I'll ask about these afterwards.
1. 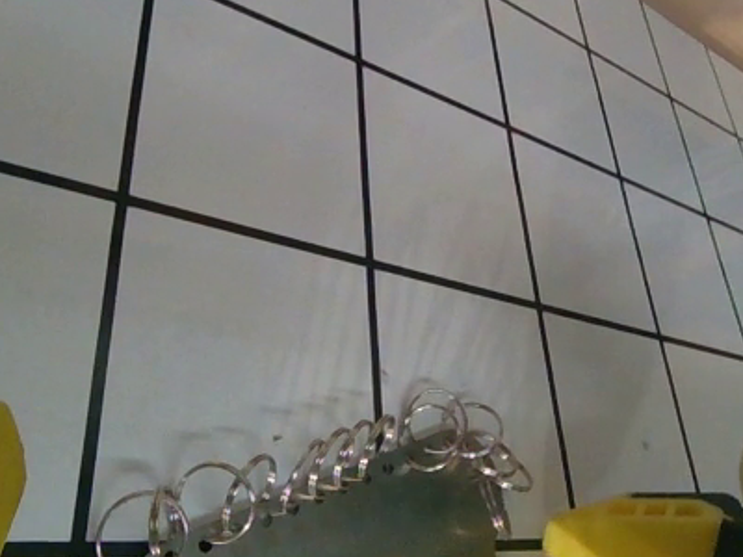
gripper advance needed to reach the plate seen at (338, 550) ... 8.2 cm
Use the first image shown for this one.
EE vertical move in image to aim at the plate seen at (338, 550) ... down
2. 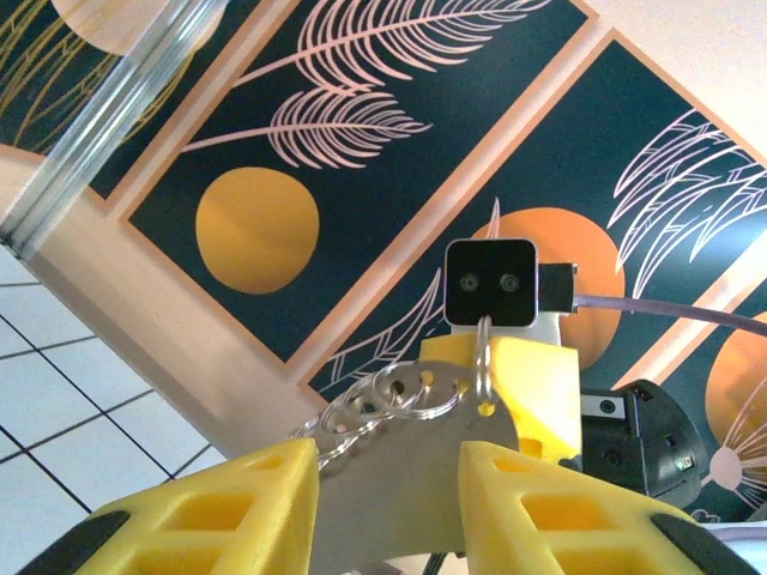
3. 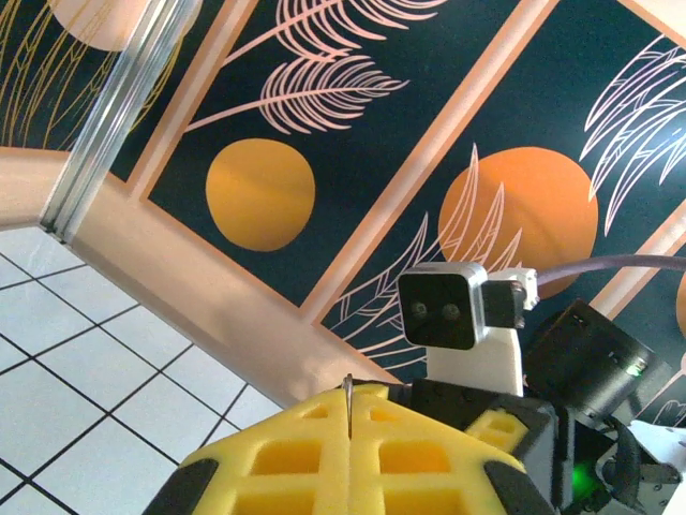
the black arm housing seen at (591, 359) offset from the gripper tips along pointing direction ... 12.3 cm
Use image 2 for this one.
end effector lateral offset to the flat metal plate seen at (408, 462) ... 0.5 cm to the right
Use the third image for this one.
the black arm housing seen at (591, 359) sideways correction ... 14.2 cm to the right
